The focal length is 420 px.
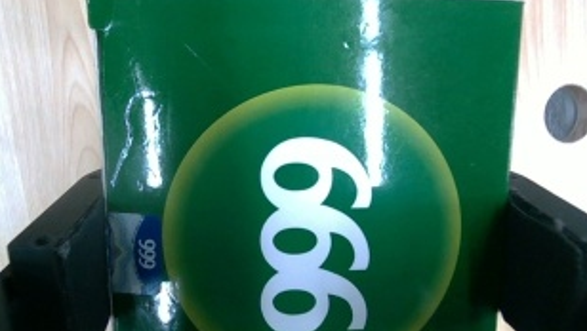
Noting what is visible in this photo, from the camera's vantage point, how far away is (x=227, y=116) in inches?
2.89

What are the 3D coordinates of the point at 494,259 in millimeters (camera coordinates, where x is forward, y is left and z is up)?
(83, -39, -18)

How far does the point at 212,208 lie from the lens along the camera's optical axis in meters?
0.076

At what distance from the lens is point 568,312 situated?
7.0cm

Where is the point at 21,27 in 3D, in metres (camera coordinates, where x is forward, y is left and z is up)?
(0.260, 0.180, 0.092)

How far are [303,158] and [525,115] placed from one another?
336 mm

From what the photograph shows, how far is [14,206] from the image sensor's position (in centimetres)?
27.1

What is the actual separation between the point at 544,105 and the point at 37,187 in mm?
397

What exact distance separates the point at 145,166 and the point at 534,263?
72 millimetres

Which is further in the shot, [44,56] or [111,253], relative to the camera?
[44,56]

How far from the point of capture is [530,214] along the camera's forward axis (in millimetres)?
78

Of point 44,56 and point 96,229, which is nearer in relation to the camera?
point 96,229

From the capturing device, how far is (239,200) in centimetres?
7.6

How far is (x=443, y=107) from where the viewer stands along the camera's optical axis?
77 millimetres

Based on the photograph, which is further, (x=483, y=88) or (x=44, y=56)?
(x=44, y=56)

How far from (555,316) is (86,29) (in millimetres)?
294

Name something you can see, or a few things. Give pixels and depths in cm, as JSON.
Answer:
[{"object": "green box", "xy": [307, 193], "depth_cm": 7.7}]

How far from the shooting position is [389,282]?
0.266 ft
